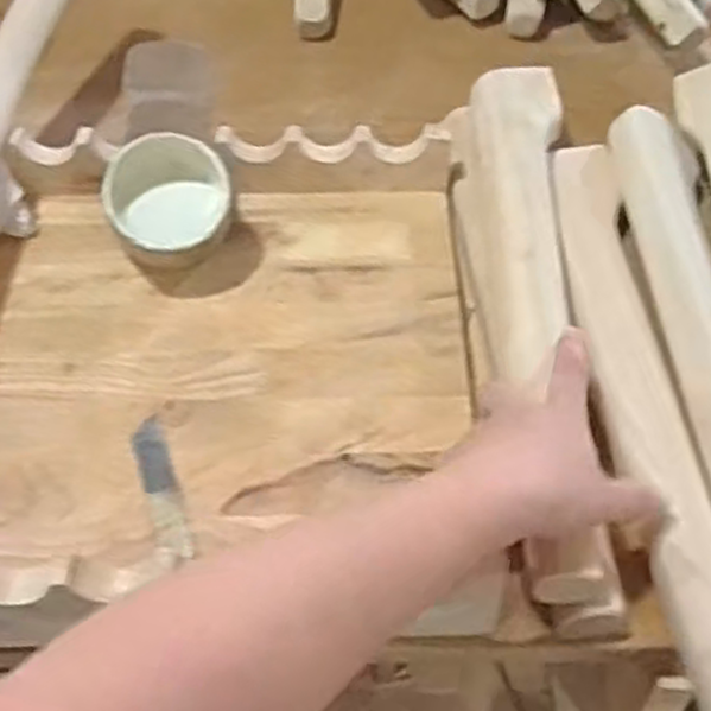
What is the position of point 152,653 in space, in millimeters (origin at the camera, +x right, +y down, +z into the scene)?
(-60, 88, 291)

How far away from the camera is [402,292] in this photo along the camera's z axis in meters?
0.641

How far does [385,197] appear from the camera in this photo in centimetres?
69.5

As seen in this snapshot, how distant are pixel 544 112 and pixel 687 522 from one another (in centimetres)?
32.8

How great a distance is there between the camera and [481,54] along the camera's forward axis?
0.847 m

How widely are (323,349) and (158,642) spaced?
1.085 feet

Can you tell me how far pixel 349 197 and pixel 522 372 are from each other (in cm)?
21.4

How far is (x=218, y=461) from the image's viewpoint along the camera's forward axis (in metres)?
0.559

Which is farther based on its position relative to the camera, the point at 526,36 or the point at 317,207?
the point at 526,36

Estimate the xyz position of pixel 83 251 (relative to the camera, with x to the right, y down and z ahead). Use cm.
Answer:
(-19.3, -7.6, 67.6)

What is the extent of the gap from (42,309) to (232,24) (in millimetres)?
393

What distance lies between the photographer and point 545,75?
0.719 metres

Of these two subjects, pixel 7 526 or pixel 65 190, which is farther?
pixel 65 190

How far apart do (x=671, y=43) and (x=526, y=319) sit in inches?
13.78

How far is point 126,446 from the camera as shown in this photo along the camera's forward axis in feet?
1.859

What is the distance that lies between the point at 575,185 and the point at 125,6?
0.492 m

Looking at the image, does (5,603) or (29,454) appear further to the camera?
(29,454)

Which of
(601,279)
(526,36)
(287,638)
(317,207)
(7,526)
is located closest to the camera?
(287,638)

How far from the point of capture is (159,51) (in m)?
0.679

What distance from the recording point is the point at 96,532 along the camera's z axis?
0.531 metres

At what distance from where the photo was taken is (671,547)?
50.8 cm

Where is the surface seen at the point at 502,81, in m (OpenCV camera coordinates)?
(0.114, -0.213, 0.715)

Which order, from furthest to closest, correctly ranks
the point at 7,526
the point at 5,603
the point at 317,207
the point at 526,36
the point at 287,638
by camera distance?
1. the point at 526,36
2. the point at 317,207
3. the point at 7,526
4. the point at 5,603
5. the point at 287,638
